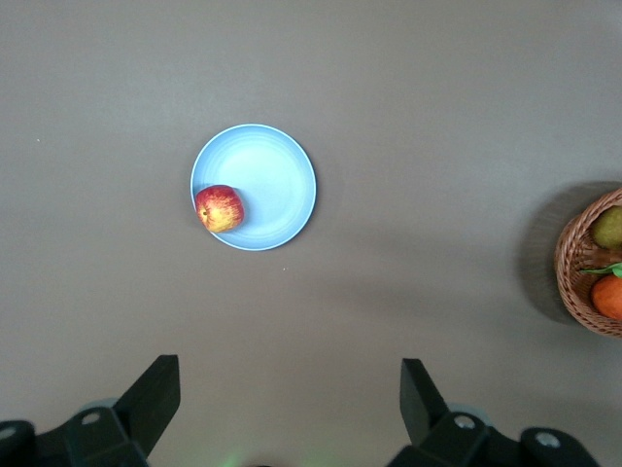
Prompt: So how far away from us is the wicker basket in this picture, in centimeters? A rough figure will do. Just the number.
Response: 60

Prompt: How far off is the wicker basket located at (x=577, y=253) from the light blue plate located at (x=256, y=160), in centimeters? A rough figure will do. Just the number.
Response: 53

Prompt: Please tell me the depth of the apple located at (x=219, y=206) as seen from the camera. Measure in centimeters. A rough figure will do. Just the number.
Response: 56

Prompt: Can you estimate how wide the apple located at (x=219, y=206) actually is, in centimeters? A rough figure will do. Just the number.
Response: 7

